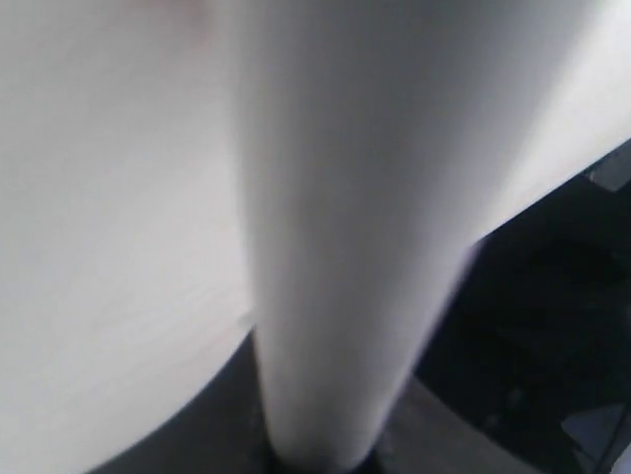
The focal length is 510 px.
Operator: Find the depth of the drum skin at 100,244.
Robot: 10.0 inches
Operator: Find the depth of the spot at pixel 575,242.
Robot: 12.8 inches
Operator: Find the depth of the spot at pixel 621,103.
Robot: 11.9 inches
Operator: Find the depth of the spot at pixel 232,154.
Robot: 10.2 inches
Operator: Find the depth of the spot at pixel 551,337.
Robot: 13.5 inches
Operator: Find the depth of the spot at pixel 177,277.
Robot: 10.5 inches
